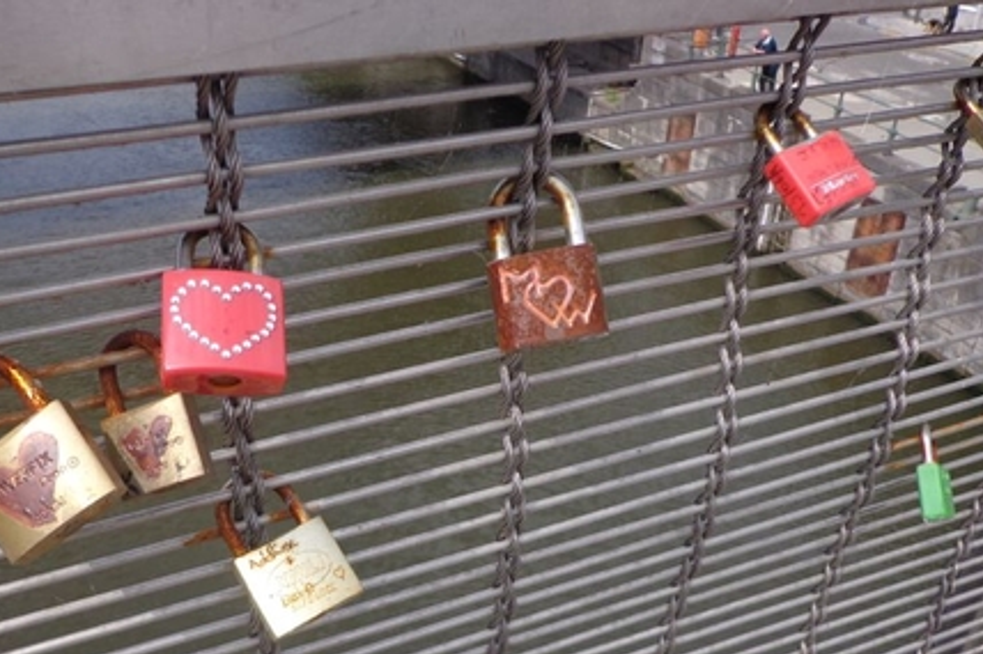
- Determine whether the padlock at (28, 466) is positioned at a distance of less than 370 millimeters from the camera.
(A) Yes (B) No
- B
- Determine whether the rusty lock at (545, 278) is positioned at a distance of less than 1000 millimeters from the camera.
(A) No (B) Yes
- B
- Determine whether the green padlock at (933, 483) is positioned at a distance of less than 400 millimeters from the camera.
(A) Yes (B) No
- B
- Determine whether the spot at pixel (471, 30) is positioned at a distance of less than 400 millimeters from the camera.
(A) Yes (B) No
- B
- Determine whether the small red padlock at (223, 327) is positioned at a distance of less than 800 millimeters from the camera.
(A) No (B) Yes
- B
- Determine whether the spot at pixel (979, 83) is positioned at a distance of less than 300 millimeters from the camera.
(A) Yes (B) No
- B
